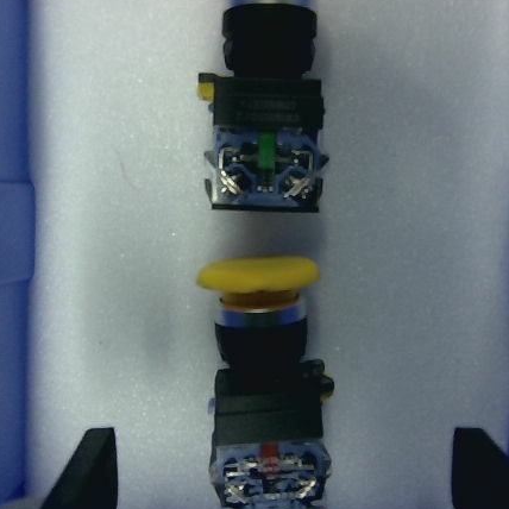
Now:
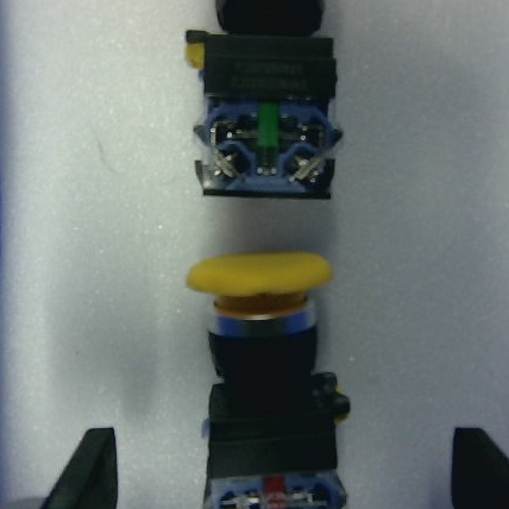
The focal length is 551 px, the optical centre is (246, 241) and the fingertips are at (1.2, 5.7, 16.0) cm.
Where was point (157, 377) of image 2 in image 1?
[169, 364]
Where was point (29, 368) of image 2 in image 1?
[58, 355]
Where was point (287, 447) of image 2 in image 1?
[280, 420]
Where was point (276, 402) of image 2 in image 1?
[271, 383]
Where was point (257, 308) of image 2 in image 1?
[256, 303]
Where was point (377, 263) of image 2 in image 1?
[360, 265]
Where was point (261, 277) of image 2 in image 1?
[259, 277]
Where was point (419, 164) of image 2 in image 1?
[396, 181]
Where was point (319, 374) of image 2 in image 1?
[309, 360]
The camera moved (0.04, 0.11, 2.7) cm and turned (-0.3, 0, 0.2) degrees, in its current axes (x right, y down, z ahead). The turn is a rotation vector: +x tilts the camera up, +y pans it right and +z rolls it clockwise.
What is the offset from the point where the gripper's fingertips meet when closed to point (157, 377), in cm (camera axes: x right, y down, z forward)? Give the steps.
In image 1: (169, 364)
Lens distortion: small
With the camera's turn undone = (169, 364) rotated by (0.3, 0, -0.2) degrees = (170, 361)
Parallax in y = 361 − 377 = -16 px
Pixels from centre = 361 − 241 = 120 px
Depth = (focal length × move down − pixels from centre × move ahead) ÷ parallax = (551 × 0.11 − 120 × 2.7) ÷ (-16) = (60.61 − 324) ÷ (-16) = -263.39 ÷ (-16) = 16.5 cm
Right of the camera = (x − centre x) × depth ÷ focal length = (157 − 246) × 16.5 ÷ 551 = -2.7 cm
Down from the camera = (y − centre y) × depth ÷ focal length = (377 − 241) × 16.5 ÷ 551 = 4.1 cm
From the fingertips = (right, down, depth) − fingertips = (-2.7, 4.1, 16.5) − (1.2, 5.7, 16.0) = (-3.9, -1.6, 0.5) cm
Is that point where the fingertips would close? maybe
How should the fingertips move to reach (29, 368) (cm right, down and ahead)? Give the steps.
In image 1: (58, 355)
Lens distortion: small
With the camera's turn undone = (58, 355) rotated by (0.3, 0, -0.2) degrees = (59, 353)
Parallax in x = 59 − 29 = 30 px
Pixels from centre = 59 − 246 = -187 px
Depth = (focal length × move right − pixels from centre × move ahead) ÷ parallax = (551 × 0.04 − (-187) × 2.7) ÷ 30 = (22.04 − (-504.9)) ÷ 30 = 526.94 ÷ 30 = 17.6 cm
Right of the camera = (x − centre x) × depth ÷ focal length = (29 − 246) × 17.6 ÷ 551 = -6.9 cm
Down from the camera = (y − centre y) × depth ÷ focal length = (368 − 241) × 17.6 ÷ 551 = 4.1 cm
From the fingertips = (right, down, depth) − fingertips = (-6.9, 4.1, 17.6) − (1.2, 5.7, 16.0) = (-8.1, -1.6, 1.6) cm
Is that point where the fingertips would close? no
